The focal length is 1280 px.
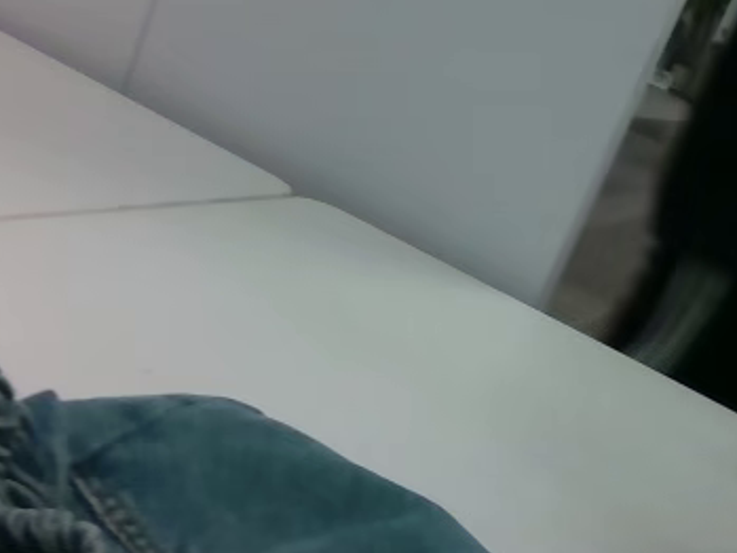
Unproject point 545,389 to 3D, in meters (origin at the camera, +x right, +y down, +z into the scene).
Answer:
(0.101, 0.065, 0.728)

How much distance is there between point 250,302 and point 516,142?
0.305 meters

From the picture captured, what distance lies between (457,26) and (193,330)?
0.389 m

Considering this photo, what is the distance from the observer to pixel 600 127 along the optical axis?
887 mm

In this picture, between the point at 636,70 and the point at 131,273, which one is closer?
the point at 131,273

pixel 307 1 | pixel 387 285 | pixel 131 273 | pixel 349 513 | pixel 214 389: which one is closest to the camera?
pixel 349 513

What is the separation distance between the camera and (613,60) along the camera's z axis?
2.876ft

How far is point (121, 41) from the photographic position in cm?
102.6

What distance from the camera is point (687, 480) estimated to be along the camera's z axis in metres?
0.673

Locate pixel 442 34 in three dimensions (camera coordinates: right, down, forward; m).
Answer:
(0.053, -0.174, 0.922)

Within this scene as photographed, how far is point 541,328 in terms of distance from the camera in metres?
0.843

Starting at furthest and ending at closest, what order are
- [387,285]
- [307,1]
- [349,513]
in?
[307,1]
[387,285]
[349,513]

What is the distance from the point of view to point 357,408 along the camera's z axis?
603mm

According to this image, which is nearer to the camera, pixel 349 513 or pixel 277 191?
pixel 349 513

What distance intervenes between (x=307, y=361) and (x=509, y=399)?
0.399 ft

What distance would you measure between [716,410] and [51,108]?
49.2 cm

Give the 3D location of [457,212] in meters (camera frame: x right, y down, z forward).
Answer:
(0.065, -0.047, 0.941)

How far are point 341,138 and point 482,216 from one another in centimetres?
12.4

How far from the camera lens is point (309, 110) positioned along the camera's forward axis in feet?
3.198

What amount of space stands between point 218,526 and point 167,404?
0.225 feet

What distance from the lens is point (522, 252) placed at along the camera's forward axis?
3.039ft

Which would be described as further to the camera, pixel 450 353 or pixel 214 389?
pixel 450 353

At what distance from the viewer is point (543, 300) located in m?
0.928
